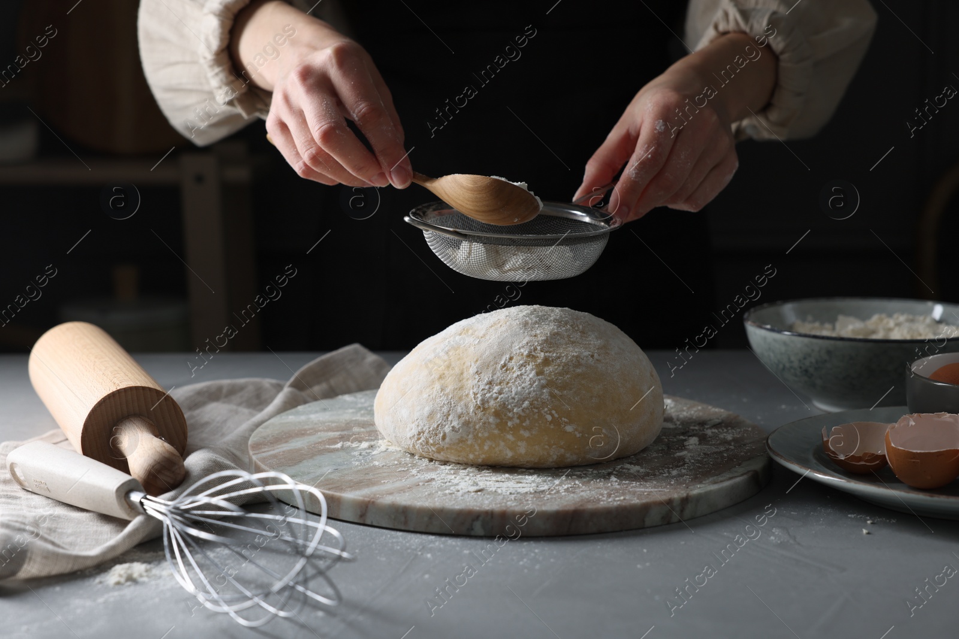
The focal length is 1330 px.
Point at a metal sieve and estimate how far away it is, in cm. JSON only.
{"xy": [516, 242], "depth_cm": 92.8}
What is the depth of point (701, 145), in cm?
99.6
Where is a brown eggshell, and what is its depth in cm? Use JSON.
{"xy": [856, 445], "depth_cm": 81.5}
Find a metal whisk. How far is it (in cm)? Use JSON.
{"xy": [211, 525], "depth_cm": 79.6}
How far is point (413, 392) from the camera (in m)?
0.871
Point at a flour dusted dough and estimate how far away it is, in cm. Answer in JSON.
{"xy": [524, 392], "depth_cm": 84.5}
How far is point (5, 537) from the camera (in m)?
0.736
